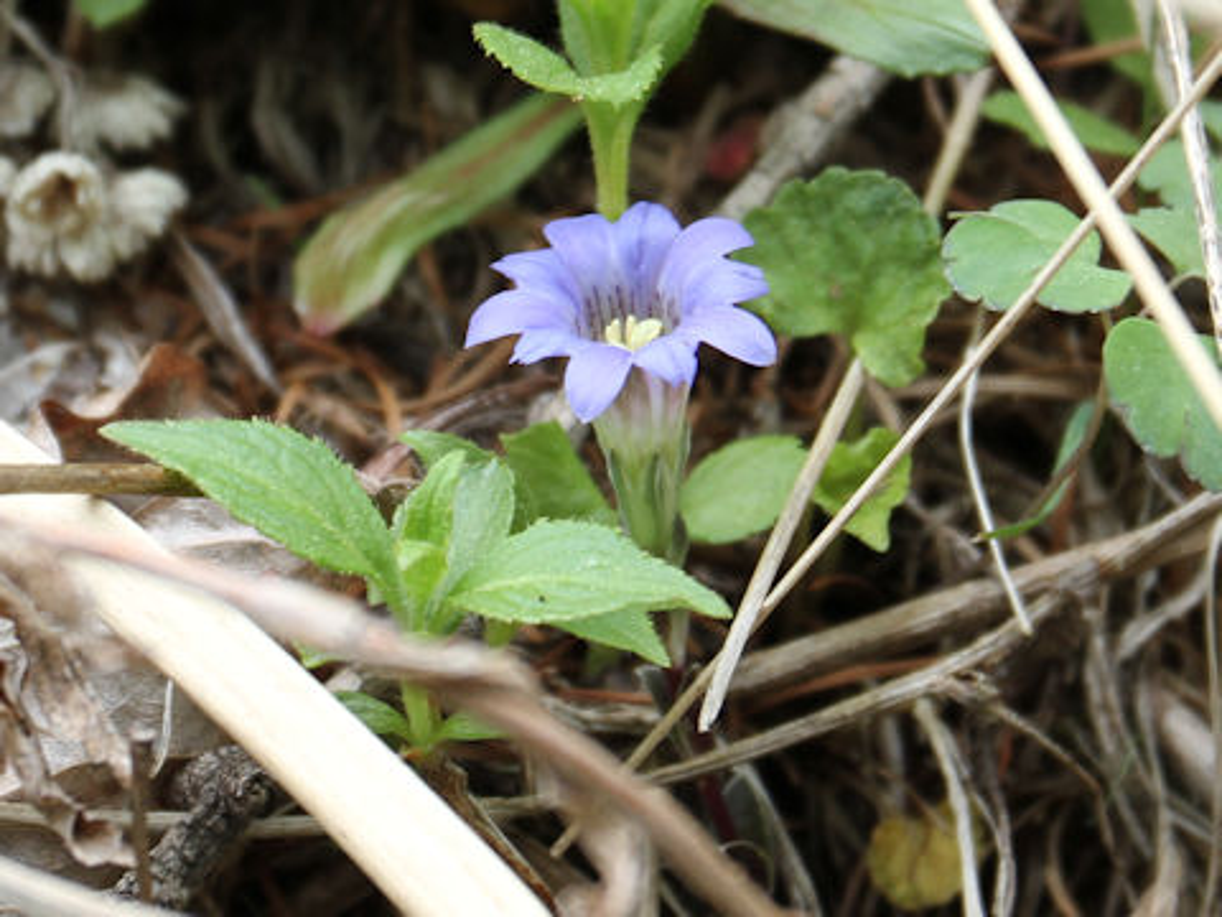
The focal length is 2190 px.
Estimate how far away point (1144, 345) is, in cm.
15.4
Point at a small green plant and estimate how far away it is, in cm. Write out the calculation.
Pixel: (441, 538)
Edge pixels: (105, 431), (726, 615)
Size in the image = √((726 − 105)² + (615 − 431)²) = 648 px
True size ≈ 4.3 cm
Distance = focal length × true size / size in the image = 2190 × 4.3 / 648 = 14.5 cm
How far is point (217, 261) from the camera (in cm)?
20.9
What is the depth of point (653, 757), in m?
0.165
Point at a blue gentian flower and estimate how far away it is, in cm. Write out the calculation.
Pixel: (630, 306)
Edge pixels: (472, 317), (767, 289)
Size in the image = √((767 − 472)² + (317 − 289)²) = 296 px
True size ≈ 2.1 cm
Distance = focal length × true size / size in the image = 2190 × 2.1 / 296 = 15.5 cm
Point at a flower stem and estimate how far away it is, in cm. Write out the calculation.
Pixel: (655, 515)
Edge pixels: (645, 454), (681, 666)
Size in the image = √((681 − 645)² + (666 − 454)²) = 215 px
True size ≈ 1.6 cm
Distance = focal length × true size / size in the image = 2190 × 1.6 / 215 = 16.3 cm
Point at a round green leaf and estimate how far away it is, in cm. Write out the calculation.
Pixel: (851, 266)
Edge pixels: (782, 189), (922, 345)
Size in the image = √((922 − 782)² + (345 − 189)²) = 210 px
True size ≈ 1.6 cm
Distance = focal length × true size / size in the image = 2190 × 1.6 / 210 = 16.7 cm
